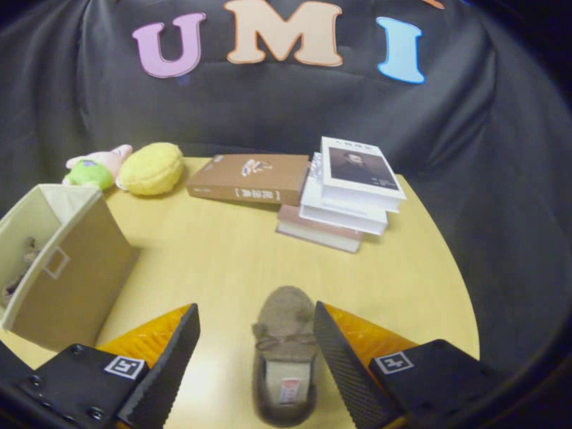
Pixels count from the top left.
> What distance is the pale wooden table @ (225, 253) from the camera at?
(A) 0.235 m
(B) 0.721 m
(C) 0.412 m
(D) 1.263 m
C
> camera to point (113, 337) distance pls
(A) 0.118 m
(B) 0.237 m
B
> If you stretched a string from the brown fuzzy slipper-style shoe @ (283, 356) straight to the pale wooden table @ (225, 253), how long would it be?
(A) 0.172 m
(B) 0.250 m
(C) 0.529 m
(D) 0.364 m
B
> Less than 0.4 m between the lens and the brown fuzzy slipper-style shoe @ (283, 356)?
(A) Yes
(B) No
A
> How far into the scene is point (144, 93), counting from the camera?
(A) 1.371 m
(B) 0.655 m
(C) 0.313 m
B
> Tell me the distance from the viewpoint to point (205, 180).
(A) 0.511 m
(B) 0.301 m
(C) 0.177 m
A
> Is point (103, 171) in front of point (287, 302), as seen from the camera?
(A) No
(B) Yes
A
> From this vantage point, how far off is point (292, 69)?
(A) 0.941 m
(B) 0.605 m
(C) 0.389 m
B
